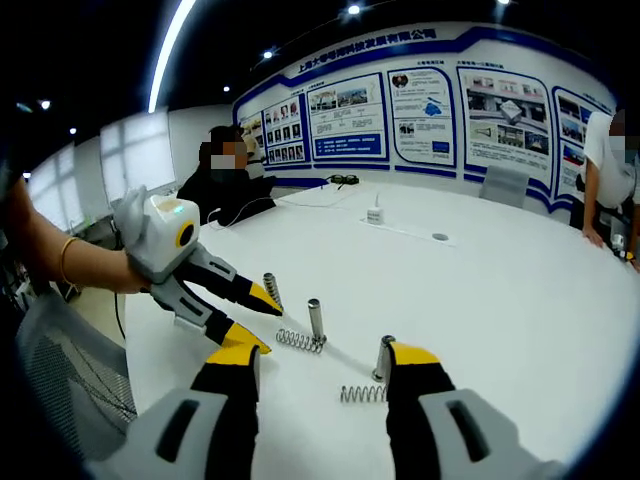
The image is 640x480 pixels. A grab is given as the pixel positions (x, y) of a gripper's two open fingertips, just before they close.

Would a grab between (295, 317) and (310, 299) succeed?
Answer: No

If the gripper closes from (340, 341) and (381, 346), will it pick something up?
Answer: No

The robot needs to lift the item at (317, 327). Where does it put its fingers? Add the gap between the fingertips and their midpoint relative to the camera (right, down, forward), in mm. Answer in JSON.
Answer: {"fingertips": [[308, 334], [324, 314]], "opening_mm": 33, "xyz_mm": [-7, 80, 208]}

